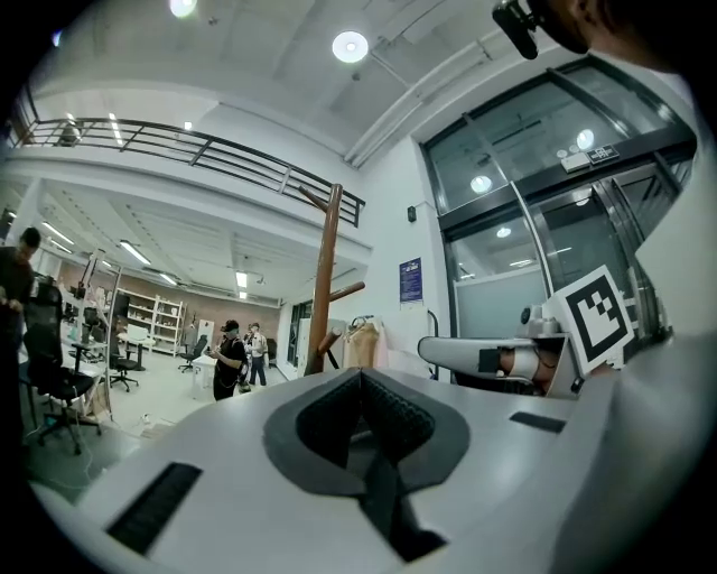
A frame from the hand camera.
Need to know how much deeper the surface at 236,258 is than the surface at 242,186. Round it. Reply in plain English.
Depth-wise, the surface at 236,258 exceeds the surface at 242,186 by 4 ft.

Seen from the camera, which is farther off, the surface at 443,142 or the coat rack @ 324,279? Reply in plain English.
As for the surface at 443,142 and the coat rack @ 324,279, the farther away is the surface at 443,142.

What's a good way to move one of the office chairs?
Roll it gently by its backrest.

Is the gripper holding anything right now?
No, the gripper doesn't appear to be holding anything.

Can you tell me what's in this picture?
A fisheye view from a gripper shows a bright, high-ceilinged workspace with a brown wooden rack, office chairs, shelves, a few people and a railed upper level.

